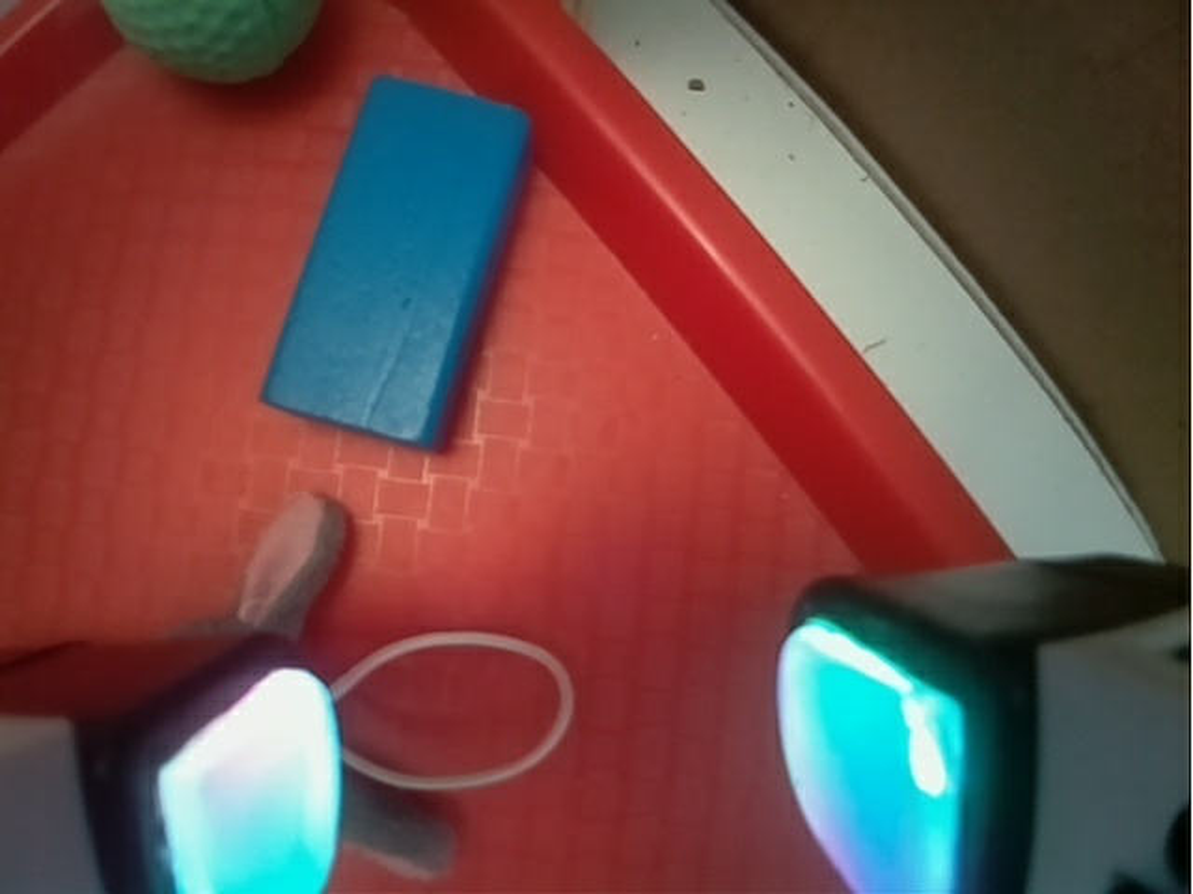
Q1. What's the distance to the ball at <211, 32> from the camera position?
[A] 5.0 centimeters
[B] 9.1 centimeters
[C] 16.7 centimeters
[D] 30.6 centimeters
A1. [B]

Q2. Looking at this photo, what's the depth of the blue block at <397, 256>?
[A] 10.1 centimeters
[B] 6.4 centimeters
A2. [A]

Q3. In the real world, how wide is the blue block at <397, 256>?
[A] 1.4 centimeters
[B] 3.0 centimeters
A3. [B]

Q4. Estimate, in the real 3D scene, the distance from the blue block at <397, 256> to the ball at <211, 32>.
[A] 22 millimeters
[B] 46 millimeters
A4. [B]

